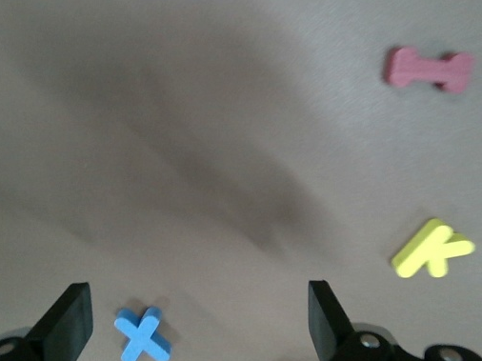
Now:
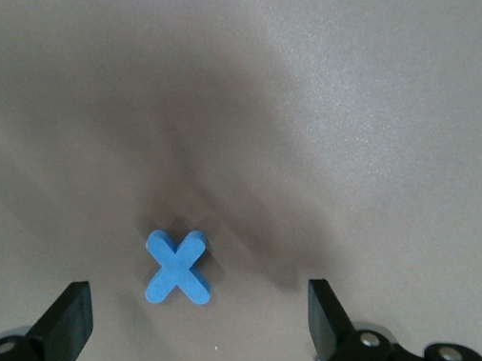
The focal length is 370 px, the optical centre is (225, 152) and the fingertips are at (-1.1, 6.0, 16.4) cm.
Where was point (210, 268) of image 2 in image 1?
[167, 333]
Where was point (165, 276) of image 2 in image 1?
[133, 344]
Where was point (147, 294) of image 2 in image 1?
[122, 358]
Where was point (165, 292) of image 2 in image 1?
[135, 356]
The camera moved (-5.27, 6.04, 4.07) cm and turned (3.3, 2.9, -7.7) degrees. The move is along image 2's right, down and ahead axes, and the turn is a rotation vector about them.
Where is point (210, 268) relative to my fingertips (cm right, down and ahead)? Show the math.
In image 1: (167, 333)
Lens distortion: small
Without the rotation = (167, 333) rotated by (-3.3, -2.9, 7.7) degrees = (119, 351)
Parallax in x = 119 - 210 = -91 px
Pixels from centre = 119 - 225 = -106 px
Depth = (focal length · move right - pixels from centre · move ahead) / parallax = (370 · (-5.27) - (-106) · 4.07) / (-91) = (-1949.9 - (-431.42)) / (-91) = -1518.48 / (-91) = 16.7 cm
Right of the camera = (x - centre x) · depth / focal length = (210 - 225) · 16.7 / 370 = -0.7 cm
Down from the camera = (y - centre y) · depth / focal length = (268 - 152) · 16.7 / 370 = 5.2 cm
Offset = (right, down, depth) - fingertips = (-0.7, 5.2, 16.7) - (-1.1, 6.0, 16.4) = (0.4, -0.8, 0.3) cm
If I closed now, would that point be between the fingertips? yes
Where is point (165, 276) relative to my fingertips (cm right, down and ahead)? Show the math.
In image 1: (133, 344)
Lens distortion: small
Without the rotation = (133, 344) rotated by (-3.3, -2.9, 7.7) degrees = (82, 359)
Parallax in x = 82 - 165 = -83 px
Pixels from centre = 82 - 225 = -143 px
Depth = (focal length · move right - pixels from centre · move ahead) / parallax = (370 · (-5.27) - (-143) · 4.07) / (-83) = (-1949.9 - (-582.01)) / (-83) = -1367.89 / (-83) = 16.5 cm
Right of the camera = (x - centre x) · depth / focal length = (165 - 225) · 16.5 / 370 = -2.7 cm
Down from the camera = (y - centre y) · depth / focal length = (276 - 152) · 16.5 / 370 = 5.5 cm
Offset = (right, down, depth) - fingertips = (-2.7, 5.5, 16.5) - (-1.1, 6.0, 16.4) = (-1.6, -0.5, 0.1) cm
If I closed now, would that point be between the fingertips? yes
